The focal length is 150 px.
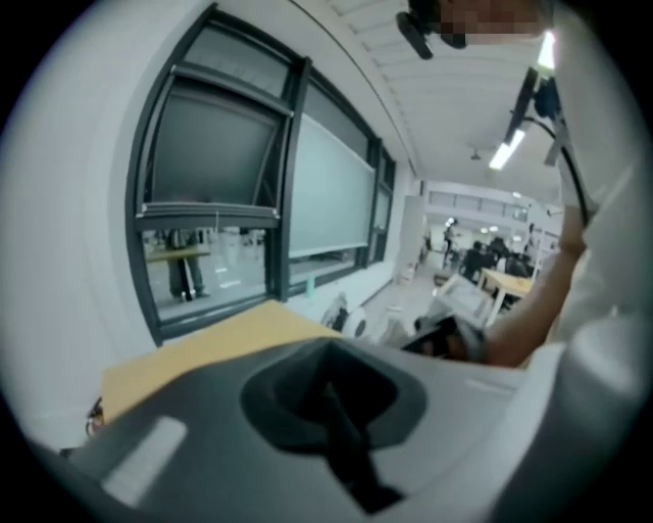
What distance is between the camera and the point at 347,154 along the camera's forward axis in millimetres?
1581

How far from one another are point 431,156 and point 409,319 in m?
2.812

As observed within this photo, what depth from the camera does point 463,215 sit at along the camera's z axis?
404.8 centimetres

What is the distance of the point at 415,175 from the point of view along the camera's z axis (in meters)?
2.943

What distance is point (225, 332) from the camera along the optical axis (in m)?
0.389

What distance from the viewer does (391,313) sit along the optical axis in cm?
181.0

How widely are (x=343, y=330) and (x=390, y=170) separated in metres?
2.777

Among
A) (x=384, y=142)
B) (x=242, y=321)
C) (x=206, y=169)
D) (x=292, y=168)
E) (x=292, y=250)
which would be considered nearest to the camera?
(x=242, y=321)

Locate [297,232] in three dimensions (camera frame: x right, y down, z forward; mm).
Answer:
(-271, -247, 1302)

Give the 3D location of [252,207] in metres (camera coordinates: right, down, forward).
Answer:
(-0.478, -0.333, 0.879)

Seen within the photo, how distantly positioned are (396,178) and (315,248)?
228.3 centimetres

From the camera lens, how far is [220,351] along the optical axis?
32.0 cm

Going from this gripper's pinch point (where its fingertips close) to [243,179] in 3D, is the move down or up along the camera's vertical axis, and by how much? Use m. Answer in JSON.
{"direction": "up", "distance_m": 0.644}

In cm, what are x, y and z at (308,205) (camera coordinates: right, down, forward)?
(-18.2, -49.8, 133.6)

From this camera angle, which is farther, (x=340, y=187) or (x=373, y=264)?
(x=373, y=264)

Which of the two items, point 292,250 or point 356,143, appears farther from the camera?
point 356,143

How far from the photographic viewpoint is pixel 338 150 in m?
1.456

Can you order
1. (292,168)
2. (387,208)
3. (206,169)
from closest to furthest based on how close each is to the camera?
(206,169) → (292,168) → (387,208)

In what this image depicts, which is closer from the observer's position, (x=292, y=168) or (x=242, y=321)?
(x=242, y=321)

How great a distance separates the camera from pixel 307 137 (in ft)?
3.710

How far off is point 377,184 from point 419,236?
1198 mm

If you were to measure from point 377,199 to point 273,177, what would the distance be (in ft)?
5.432

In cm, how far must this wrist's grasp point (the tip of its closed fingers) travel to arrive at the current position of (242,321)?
47.6

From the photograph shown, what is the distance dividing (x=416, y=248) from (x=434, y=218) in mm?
3265

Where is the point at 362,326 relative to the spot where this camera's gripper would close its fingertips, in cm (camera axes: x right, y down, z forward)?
(27.8, 49.9, 111.4)

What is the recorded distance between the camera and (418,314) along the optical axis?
5.933 feet

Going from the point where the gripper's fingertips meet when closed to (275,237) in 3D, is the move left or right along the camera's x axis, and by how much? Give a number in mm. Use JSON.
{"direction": "left", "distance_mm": 402}
